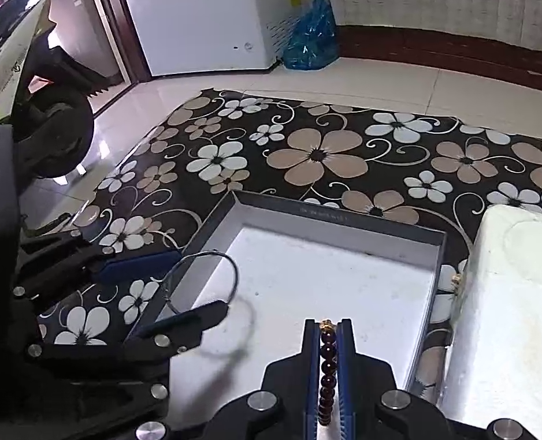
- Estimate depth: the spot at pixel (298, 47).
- roughly 155.5 cm
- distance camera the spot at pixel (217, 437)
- roughly 6.1 cm
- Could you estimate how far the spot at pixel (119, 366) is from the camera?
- roughly 13.5 cm
